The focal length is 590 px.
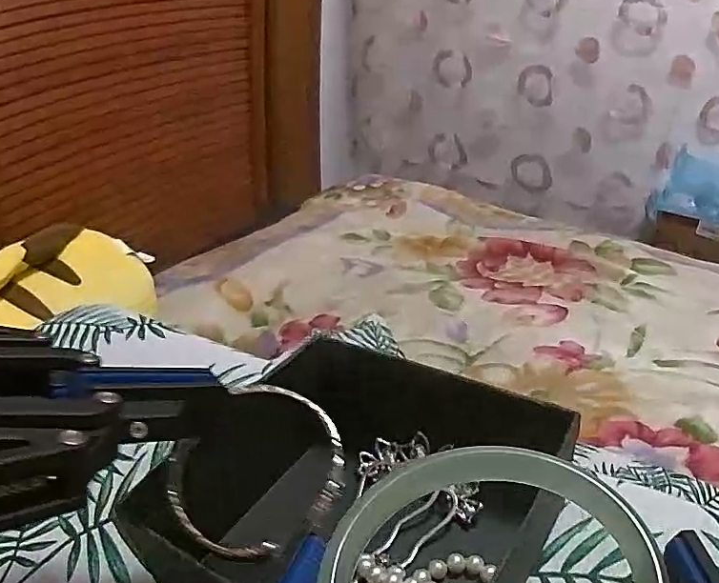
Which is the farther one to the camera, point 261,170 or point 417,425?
point 261,170

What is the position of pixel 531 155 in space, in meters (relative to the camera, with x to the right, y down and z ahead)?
(0.591, -0.500, 2.007)

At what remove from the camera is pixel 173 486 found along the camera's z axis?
0.682 ft

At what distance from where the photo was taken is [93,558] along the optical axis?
0.23 m

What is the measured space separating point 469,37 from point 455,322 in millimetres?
1417

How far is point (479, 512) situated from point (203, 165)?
114.7 centimetres

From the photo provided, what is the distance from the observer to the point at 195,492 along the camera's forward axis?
0.722 feet

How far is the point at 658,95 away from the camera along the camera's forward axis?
1696 mm

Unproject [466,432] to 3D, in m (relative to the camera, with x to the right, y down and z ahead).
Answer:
(0.045, 0.060, 0.241)

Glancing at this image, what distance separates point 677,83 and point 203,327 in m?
1.64

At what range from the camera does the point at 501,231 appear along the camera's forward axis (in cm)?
129.6

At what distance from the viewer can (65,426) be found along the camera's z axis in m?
0.14

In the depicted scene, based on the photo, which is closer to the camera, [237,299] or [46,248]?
[46,248]

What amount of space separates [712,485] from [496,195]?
1684 millimetres

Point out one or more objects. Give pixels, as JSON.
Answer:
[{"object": "silver chain", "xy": [395, 454]}]

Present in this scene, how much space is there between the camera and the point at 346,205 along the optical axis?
138.7cm

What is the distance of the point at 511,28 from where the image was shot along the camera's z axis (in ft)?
6.14

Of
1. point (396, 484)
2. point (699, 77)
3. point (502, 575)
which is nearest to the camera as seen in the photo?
point (396, 484)
